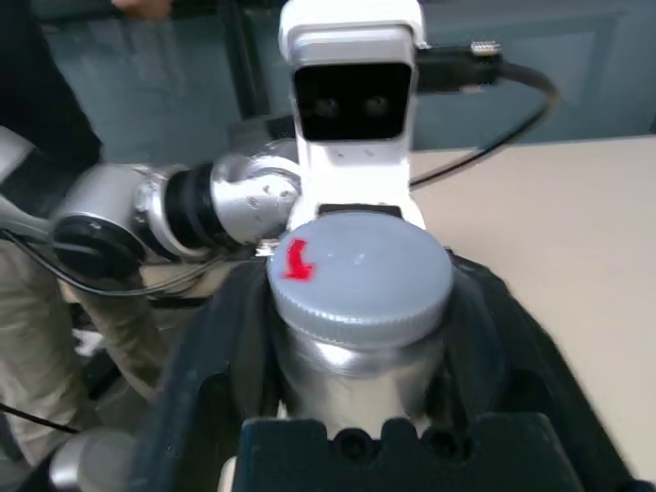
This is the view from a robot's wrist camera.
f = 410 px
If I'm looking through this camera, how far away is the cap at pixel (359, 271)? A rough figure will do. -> 4in
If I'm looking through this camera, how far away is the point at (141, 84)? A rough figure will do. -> 48in
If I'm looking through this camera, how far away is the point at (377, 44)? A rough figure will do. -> 6in
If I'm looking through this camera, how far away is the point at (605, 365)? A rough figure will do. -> 12in
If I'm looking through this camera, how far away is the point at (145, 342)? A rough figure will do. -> 40in
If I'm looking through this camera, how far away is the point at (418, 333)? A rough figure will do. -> 4in
